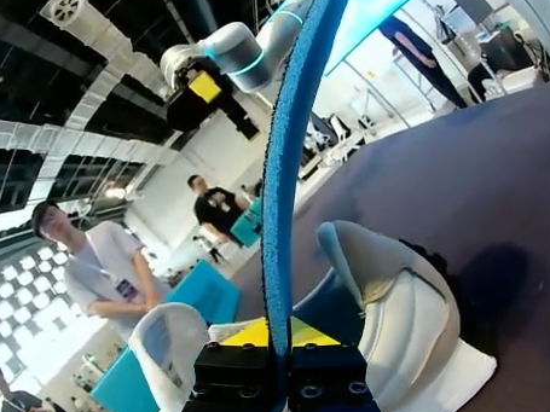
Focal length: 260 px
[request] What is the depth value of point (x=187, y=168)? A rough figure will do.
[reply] 6.61 m.
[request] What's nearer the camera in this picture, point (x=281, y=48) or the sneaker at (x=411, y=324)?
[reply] The sneaker at (x=411, y=324).
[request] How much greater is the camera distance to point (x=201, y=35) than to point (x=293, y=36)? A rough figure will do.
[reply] 4.56 m.
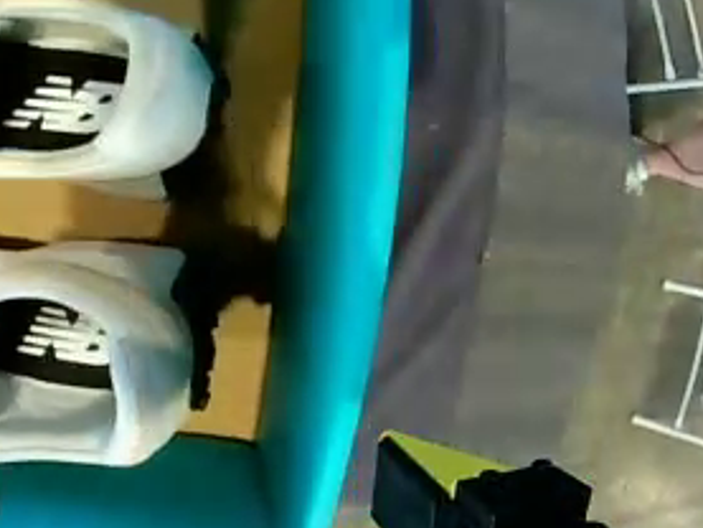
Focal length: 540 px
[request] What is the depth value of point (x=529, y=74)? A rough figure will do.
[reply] 0.33 m.
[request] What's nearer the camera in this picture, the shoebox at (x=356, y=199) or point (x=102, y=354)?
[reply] The shoebox at (x=356, y=199).
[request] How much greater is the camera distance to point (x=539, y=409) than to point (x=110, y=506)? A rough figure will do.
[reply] 0.16 m.
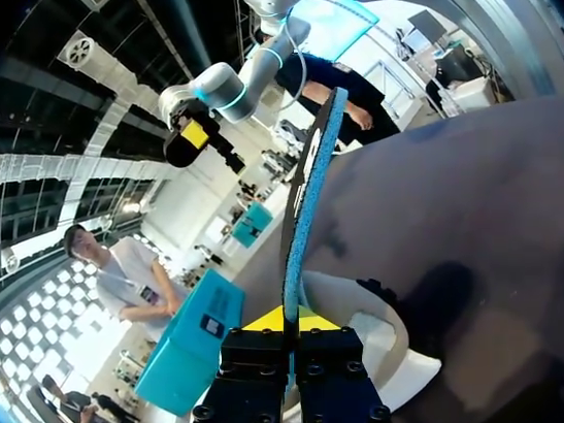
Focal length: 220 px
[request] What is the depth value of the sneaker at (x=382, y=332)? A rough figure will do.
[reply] 0.10 m.
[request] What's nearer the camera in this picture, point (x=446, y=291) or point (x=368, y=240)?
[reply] Point (x=446, y=291).
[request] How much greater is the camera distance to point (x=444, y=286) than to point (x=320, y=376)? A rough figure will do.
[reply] 0.08 m.
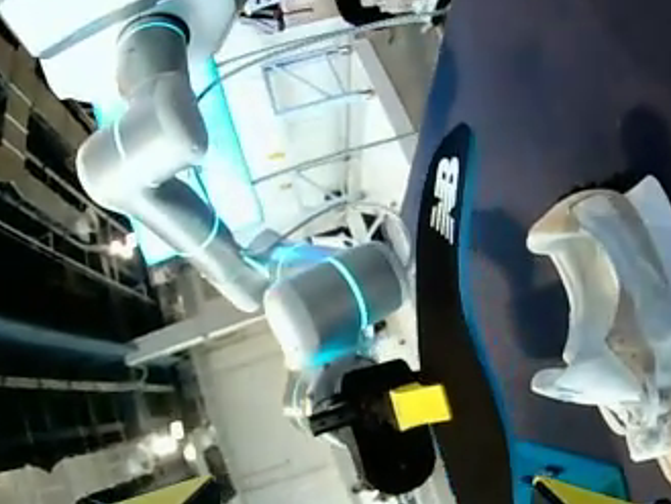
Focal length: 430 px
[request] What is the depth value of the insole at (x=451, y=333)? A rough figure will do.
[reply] 0.22 m.
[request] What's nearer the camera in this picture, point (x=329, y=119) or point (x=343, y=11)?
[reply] Point (x=343, y=11).
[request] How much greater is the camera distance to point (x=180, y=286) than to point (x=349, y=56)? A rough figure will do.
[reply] 3.85 m.
